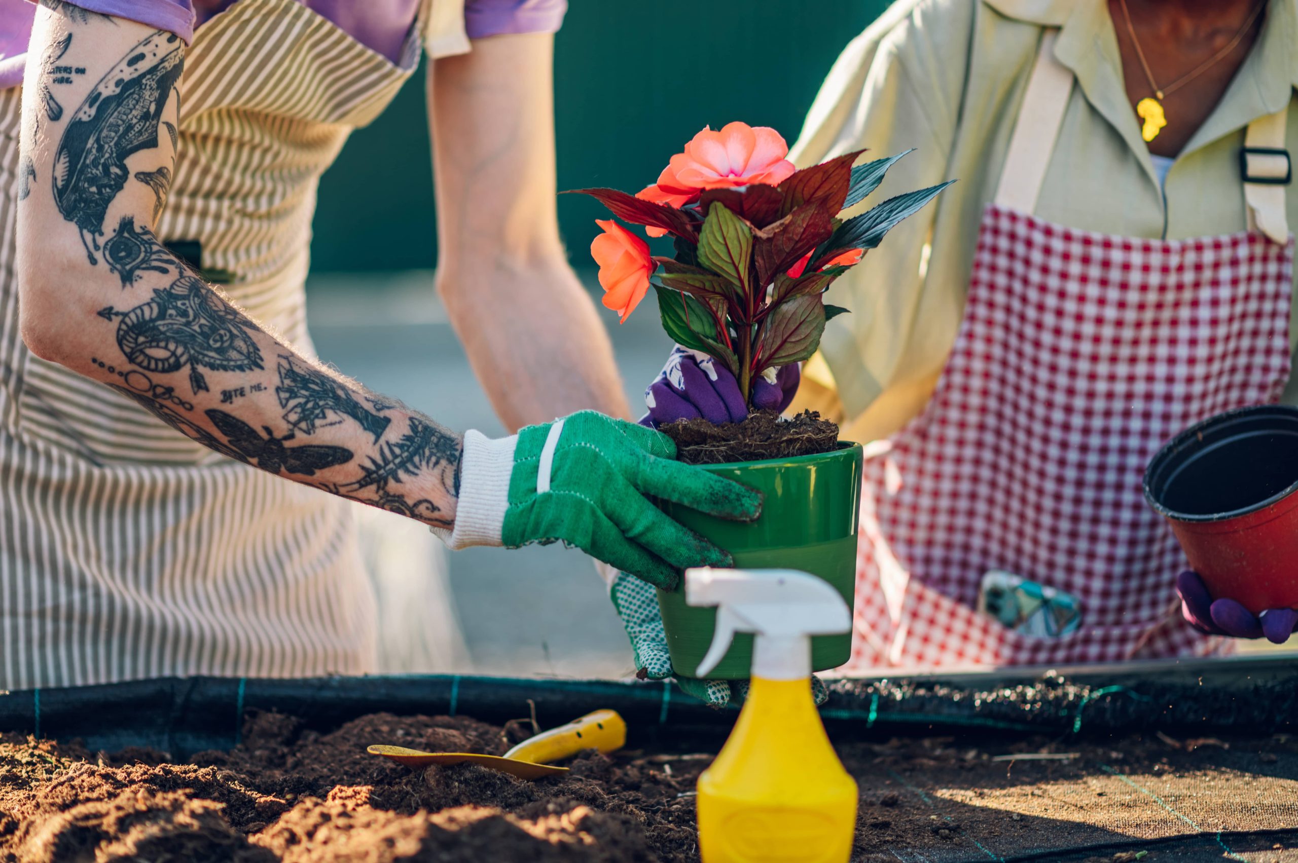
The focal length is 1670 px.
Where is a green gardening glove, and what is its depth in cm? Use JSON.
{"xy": [593, 496], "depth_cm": 110.8}
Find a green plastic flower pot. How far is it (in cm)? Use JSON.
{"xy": [775, 542], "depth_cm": 106.5}
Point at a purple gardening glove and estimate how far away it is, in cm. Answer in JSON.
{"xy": [713, 391], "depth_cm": 113.1}
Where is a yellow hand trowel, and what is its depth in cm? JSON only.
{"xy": [530, 749], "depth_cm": 118.7}
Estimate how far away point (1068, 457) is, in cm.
162.0
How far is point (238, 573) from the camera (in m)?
1.593
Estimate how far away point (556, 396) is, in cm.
149.9
